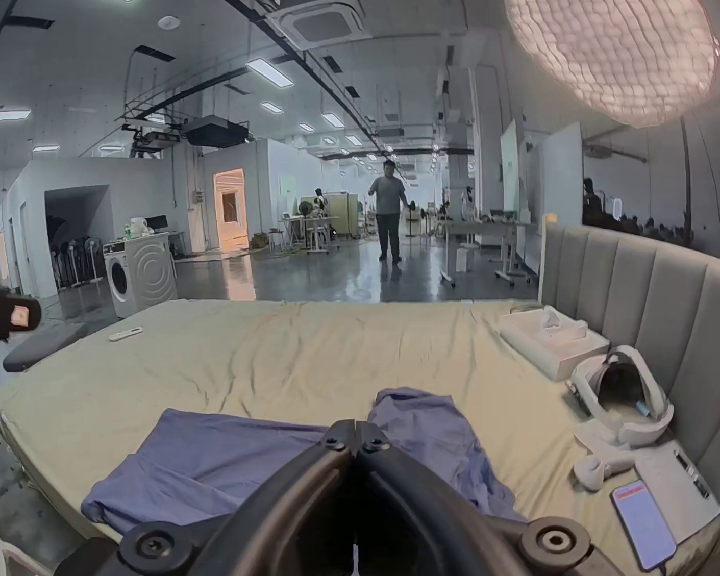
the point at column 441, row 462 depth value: 0.4 meters
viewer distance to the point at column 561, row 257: 0.9 meters
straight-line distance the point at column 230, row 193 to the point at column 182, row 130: 2.2 meters
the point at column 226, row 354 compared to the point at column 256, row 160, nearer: the point at column 226, row 354
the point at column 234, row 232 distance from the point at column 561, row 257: 7.8 meters
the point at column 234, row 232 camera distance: 7.4 meters
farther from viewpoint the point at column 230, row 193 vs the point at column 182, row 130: the point at column 230, row 193
